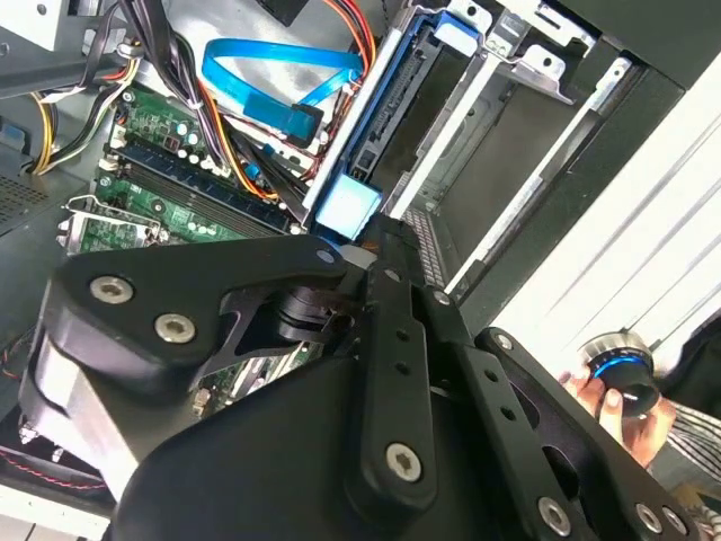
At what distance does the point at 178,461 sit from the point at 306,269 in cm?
5.4

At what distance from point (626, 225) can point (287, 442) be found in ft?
1.30

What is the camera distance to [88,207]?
349 mm

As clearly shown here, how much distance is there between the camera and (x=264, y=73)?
324 mm

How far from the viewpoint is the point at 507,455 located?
2.88 inches

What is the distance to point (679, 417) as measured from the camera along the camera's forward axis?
70.8cm

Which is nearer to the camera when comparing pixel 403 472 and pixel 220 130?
pixel 403 472

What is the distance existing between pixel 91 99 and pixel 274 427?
0.35 m

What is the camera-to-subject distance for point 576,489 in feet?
0.31

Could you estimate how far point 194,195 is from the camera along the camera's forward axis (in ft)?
1.13

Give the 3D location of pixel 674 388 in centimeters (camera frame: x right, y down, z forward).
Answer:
(49.1, 18.6, 68.6)

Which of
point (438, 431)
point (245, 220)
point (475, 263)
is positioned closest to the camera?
point (438, 431)

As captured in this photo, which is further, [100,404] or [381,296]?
[381,296]

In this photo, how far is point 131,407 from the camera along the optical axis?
0.215ft

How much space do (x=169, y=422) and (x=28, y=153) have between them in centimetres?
38.2

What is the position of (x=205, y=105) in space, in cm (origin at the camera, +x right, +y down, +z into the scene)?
(-9.1, -9.7, 26.5)

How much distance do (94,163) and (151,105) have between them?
77 millimetres

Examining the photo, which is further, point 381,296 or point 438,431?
point 381,296

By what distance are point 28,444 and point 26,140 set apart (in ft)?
0.74

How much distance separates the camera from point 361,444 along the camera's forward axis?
6.3cm

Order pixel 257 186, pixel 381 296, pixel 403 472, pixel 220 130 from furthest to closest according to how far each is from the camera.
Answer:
pixel 257 186 → pixel 220 130 → pixel 381 296 → pixel 403 472

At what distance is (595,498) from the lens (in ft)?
0.29

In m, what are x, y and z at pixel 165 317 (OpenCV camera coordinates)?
(-0.031, 0.008, 0.071)
